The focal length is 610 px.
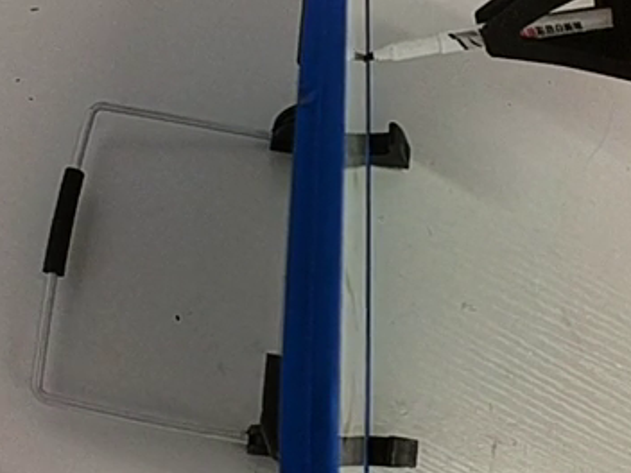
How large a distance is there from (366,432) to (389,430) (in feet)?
0.04

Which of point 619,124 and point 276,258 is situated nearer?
point 276,258

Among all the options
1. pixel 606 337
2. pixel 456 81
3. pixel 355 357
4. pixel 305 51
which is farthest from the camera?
pixel 456 81

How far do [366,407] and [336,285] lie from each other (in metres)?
0.23

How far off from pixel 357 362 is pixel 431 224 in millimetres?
86

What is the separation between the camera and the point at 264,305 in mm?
292

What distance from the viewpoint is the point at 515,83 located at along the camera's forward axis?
1.223 feet

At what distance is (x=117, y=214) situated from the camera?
299 mm

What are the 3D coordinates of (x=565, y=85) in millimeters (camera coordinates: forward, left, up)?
(380, -169, 102)

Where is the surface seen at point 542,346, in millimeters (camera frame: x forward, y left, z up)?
(302, -118, -59)

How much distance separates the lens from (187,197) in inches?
12.15

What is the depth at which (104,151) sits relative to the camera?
0.31m

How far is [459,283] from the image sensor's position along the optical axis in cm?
31.0

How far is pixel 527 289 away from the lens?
314mm

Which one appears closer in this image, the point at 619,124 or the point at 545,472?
the point at 545,472

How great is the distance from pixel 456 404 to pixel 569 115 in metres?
0.20

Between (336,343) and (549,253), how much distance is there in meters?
0.29

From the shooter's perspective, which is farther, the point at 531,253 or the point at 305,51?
the point at 531,253

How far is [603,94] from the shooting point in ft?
1.25

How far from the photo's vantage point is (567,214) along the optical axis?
0.34m

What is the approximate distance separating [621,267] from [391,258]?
14.2 centimetres

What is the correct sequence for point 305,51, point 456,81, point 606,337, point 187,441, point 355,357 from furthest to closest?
point 456,81, point 606,337, point 355,357, point 187,441, point 305,51

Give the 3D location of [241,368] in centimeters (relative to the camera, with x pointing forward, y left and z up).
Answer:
(27.8, 3.5, -6.1)
